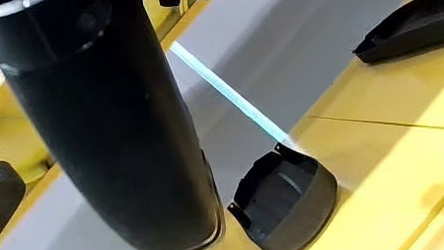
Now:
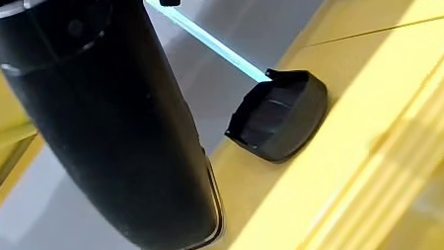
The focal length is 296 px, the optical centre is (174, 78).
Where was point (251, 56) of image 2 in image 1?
[269, 111]
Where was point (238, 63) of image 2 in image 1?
[255, 117]
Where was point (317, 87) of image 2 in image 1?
[326, 178]
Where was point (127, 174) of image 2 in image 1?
on the gripper
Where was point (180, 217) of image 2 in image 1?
on the gripper
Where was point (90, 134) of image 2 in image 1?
on the gripper
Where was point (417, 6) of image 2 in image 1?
[439, 107]
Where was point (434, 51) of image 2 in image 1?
out of view
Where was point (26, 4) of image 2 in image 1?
on the gripper
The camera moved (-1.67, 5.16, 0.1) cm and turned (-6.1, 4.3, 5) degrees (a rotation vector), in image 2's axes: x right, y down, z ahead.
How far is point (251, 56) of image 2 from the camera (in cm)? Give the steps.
Match in image 1: (269, 111)
Lens distortion: small
With the camera's turn undone = (269, 111) rotated by (6.1, -4.3, -5) degrees = (246, 72)
Parallax in y = 72 - 56 = 16 px
Pixels from centre = 72 - 78 = -6 px
Depth = (focal length * move down - pixels from centre * move ahead) / parallax = (296 * 5.16 - (-6) * 0.1) / 16 = (1527.36 - (-0.6)) / 16 = 1527.96 / 16 = 95.5 cm
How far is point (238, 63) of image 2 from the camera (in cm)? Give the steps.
Match in image 1: (255, 117)
Lens distortion: small
With the camera's turn undone = (255, 117) rotated by (6.1, -4.3, -5) degrees = (233, 79)
Parallax in y = 79 - 63 = 16 px
Pixels from centre = 79 - 78 = 1 px
Depth = (focal length * move down - pixels from centre * move ahead) / parallax = (296 * 5.16 - 1 * 0.1) / 16 = (1527.36 - 0.1) / 16 = 1527.26 / 16 = 95.5 cm
